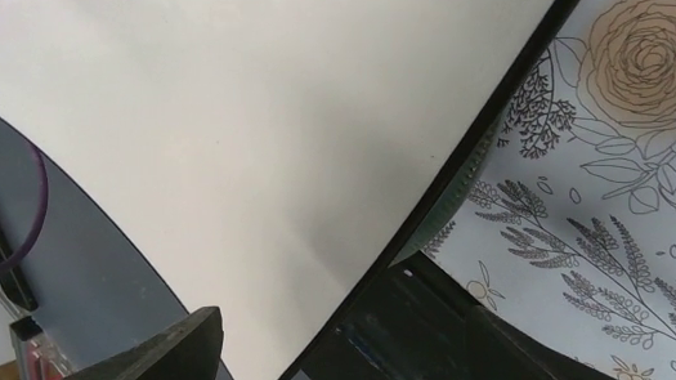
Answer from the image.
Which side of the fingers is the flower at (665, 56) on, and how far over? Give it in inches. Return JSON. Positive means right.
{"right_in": 4}
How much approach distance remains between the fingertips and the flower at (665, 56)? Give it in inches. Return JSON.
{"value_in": 2}
